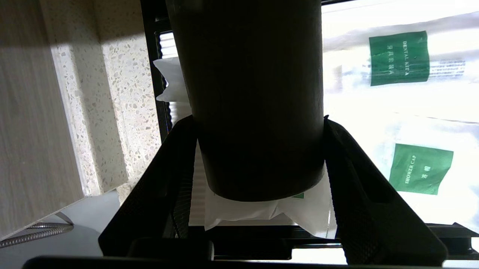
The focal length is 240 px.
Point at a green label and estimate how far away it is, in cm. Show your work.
Pixel: (399, 54)
Edge pixels: (396, 34), (400, 82)
Size in the image = sqrt((400 - 396)^2 + (82 - 34)^2) = 48 px
Real size: about 2.9 cm
Distance = focal length * real size / size in the image = 240 * 2.9 / 48 = 14.5 cm
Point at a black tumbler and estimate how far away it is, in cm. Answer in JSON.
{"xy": [248, 40], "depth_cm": 8.1}
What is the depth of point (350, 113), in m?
0.155
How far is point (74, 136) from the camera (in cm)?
21.8
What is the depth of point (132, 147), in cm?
25.8
